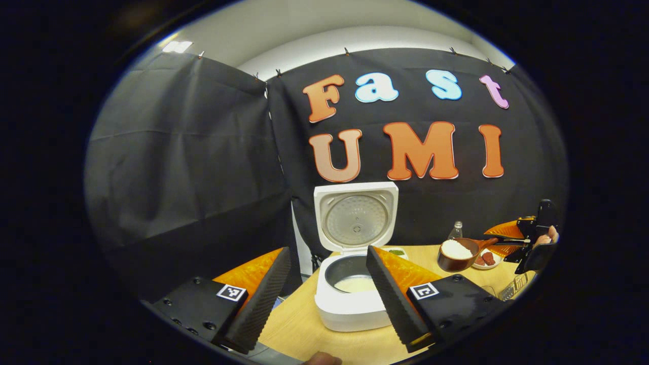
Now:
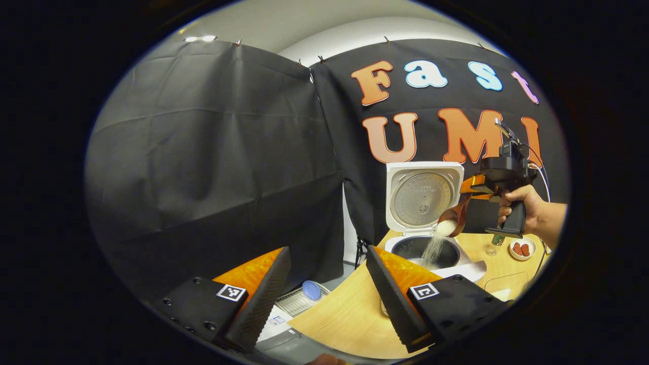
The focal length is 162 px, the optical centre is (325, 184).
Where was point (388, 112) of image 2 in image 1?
[334, 129]
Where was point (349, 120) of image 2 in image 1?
[297, 137]
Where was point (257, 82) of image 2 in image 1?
[208, 100]
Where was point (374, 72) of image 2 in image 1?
[325, 87]
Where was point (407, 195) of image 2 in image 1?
[339, 218]
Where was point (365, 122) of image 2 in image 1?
[311, 140]
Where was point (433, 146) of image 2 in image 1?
[377, 162]
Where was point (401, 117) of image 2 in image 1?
[346, 134]
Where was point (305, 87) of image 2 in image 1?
[258, 104]
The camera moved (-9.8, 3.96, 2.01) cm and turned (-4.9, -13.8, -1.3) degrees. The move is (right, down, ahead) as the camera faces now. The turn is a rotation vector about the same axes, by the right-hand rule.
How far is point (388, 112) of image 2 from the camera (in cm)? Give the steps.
Match in image 1: (334, 129)
Lens distortion: too large to triangulate
Depth ~ 80.4 cm
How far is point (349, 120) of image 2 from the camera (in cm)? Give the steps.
Match in image 1: (297, 137)
Lens distortion: too large to triangulate
Depth ~ 102.4 cm
